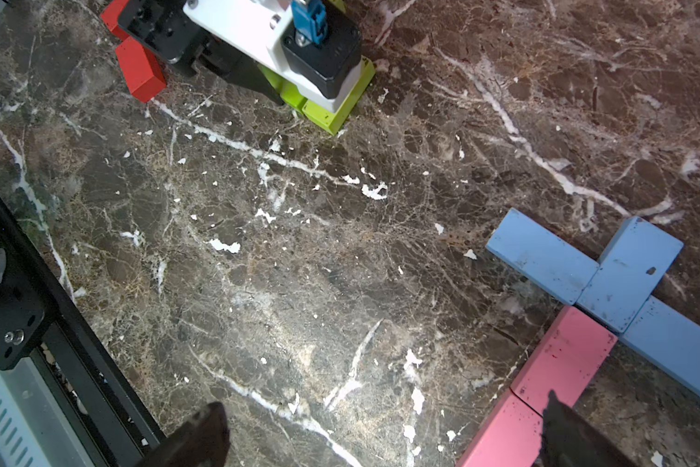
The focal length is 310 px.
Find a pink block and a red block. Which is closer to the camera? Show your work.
Pink block: at (576, 345), depth: about 18.3 cm
Red block: at (138, 62), depth: about 30.6 cm
Comparison: 18.3 < 30.6
Closer: pink block
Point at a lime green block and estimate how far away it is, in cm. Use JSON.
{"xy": [332, 125], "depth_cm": 24.7}
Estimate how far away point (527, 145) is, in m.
0.22
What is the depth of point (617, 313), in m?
0.18
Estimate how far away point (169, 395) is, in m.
0.26
